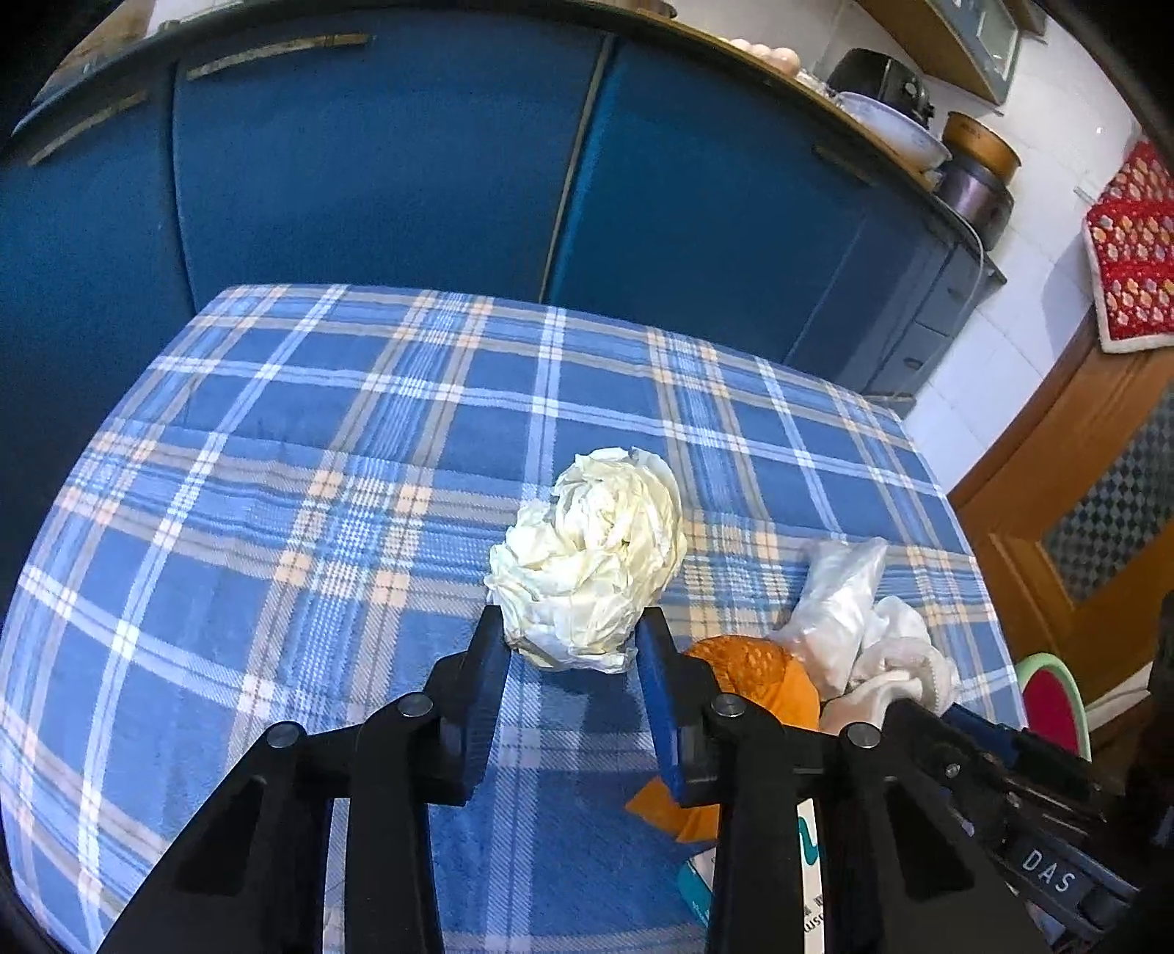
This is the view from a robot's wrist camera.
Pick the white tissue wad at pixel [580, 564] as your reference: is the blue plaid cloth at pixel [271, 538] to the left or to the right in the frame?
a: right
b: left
b

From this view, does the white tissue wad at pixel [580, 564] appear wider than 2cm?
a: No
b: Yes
b

